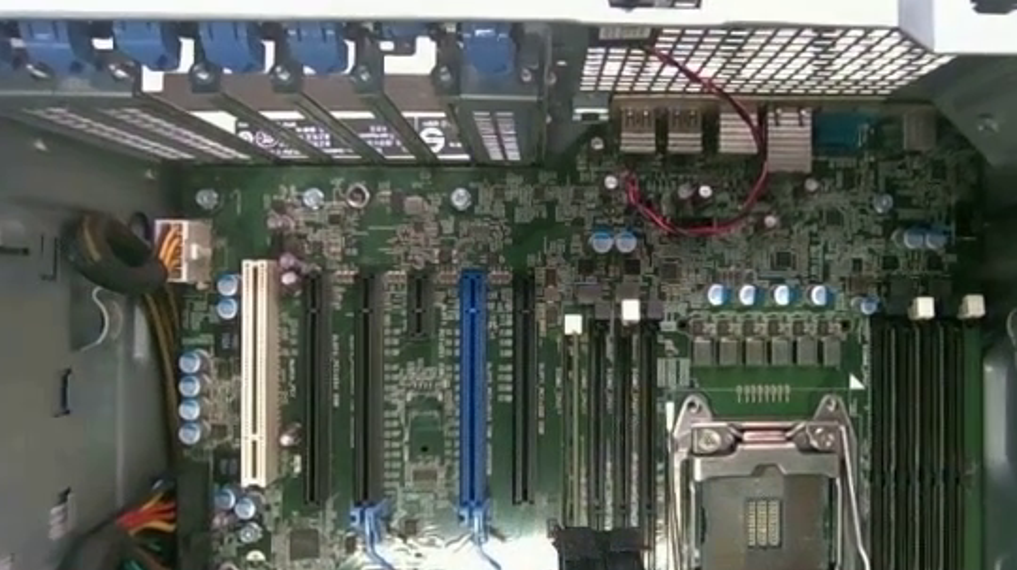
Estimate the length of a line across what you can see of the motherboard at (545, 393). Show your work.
Actual size ≈ 27.6 cm
Edges: (181, 428), (873, 363)
Apparent size = √((873 - 181)² + (428 - 363)²) = 695 px
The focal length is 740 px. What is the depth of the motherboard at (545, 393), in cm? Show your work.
Distance = focal length × actual size / apparent size = 740 × 27.6 / 695 = 29.4 cm
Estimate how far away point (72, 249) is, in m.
0.232
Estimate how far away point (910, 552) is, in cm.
29.9
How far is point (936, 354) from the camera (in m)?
0.299
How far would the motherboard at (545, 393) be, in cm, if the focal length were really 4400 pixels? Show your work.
Distance = focal length × actual size / apparent size = 4400 × 27.6 / 695 = 174.7 cm
